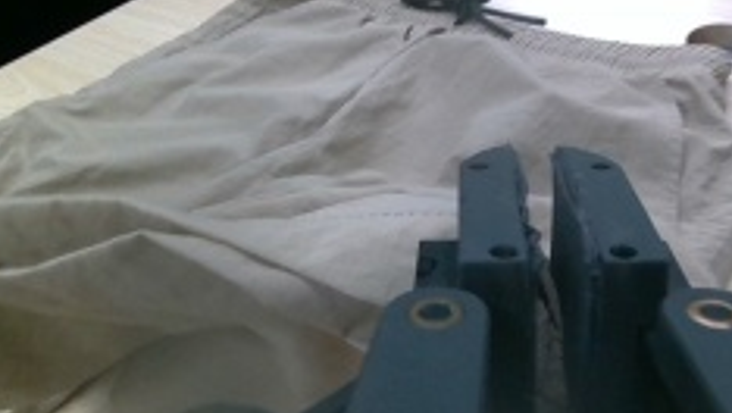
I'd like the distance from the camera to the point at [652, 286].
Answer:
Looking through the camera, the point at [652, 286] is about 7.3cm away.
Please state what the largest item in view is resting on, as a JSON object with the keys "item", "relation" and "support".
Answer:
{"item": "beige garment", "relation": "on", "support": "light-coloured surface"}
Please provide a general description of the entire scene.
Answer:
A beige garment with a gathered waistband and a dark drawstring lies spread out, somewhat wrinkled, on a light-coloured surface. The two dark jaws of a gripper extend into view from the lower right, above the fabric. The upper left corner of the view is black.
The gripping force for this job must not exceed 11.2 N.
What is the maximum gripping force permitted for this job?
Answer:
The maximum permitted gripping force is 11.2 N.
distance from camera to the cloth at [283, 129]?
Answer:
The camera is separated from the cloth at [283, 129] by 44.5cm.
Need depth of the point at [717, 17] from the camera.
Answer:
The point at [717, 17] has a depth from the camera of 45.6cm.
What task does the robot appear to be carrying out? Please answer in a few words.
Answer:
Handling or folding a garment
